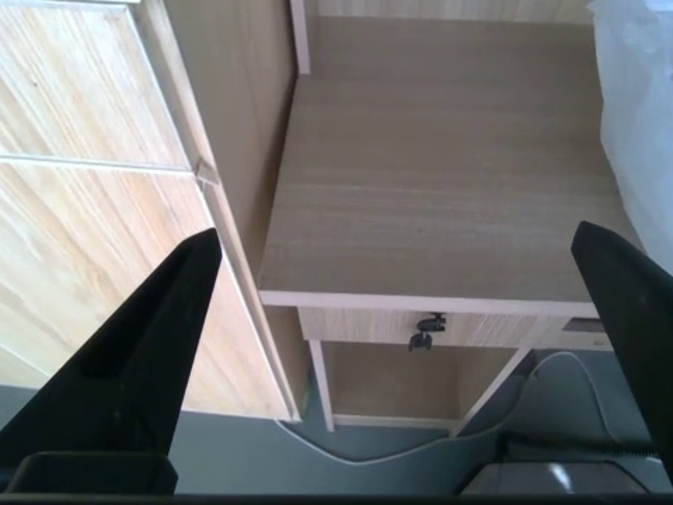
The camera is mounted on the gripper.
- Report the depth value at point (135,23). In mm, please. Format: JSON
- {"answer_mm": 269}
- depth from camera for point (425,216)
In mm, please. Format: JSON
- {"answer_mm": 478}
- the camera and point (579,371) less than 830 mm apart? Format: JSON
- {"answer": false}
